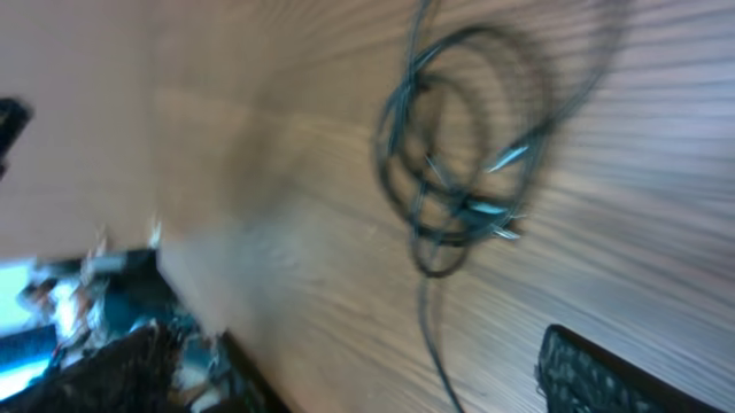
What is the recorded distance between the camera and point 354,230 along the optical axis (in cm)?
34.5

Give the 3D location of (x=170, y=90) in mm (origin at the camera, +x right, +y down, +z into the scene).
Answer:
(-364, -215, 695)

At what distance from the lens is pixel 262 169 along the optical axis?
46.2 cm

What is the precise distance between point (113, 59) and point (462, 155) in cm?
80.6

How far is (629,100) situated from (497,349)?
0.552 feet

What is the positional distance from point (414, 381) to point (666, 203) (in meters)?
0.224

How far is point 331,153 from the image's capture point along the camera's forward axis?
1.172ft

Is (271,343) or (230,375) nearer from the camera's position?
(271,343)

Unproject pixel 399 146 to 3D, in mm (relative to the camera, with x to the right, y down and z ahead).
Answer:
(27, -46, 294)

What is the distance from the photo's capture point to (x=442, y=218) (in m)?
0.271

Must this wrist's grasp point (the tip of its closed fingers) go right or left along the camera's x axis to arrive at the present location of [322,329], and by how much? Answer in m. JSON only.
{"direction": "left", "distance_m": 0.045}

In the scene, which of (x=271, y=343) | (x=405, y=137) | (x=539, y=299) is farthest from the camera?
(x=271, y=343)

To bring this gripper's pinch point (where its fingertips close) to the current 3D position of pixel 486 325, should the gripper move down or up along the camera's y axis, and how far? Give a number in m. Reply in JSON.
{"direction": "down", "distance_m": 0.048}

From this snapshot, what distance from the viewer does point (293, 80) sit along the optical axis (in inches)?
15.46

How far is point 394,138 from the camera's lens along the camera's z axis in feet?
0.973

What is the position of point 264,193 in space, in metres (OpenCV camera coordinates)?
(-0.124, -0.014, 0.463)

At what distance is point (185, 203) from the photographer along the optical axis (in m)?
0.695

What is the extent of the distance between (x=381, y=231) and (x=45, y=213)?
2.565 ft

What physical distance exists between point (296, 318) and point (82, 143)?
642 mm

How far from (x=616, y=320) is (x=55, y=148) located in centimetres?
92.9

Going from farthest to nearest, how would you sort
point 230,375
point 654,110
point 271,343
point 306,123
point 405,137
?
point 230,375, point 271,343, point 306,123, point 405,137, point 654,110

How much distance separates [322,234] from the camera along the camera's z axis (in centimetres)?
38.2

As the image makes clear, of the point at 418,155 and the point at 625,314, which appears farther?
the point at 418,155

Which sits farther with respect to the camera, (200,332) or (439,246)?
(200,332)

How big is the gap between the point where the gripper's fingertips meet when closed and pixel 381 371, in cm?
26.9

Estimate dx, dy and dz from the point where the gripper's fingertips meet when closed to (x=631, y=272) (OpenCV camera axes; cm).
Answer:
(13.6, 0.0, 9.4)

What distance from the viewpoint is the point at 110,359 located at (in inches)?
2.76
